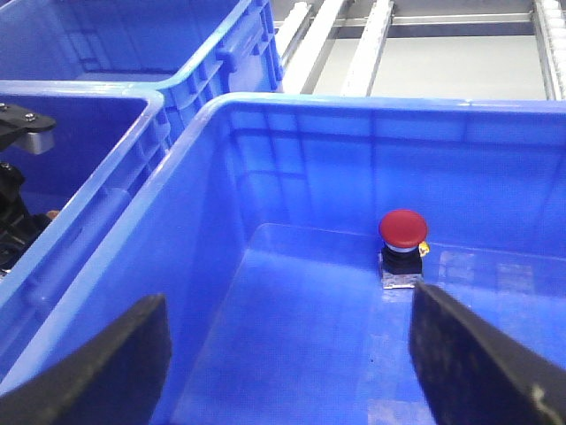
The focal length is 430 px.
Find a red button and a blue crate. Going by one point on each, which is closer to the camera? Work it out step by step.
Red button: at (403, 229), depth: about 34.5 cm
Blue crate: at (252, 227), depth: about 45.4 cm
Depths: 34.5 < 45.4
Closer to the camera: red button
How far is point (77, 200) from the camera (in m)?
0.30
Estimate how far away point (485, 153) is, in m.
0.33
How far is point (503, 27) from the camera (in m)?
0.82
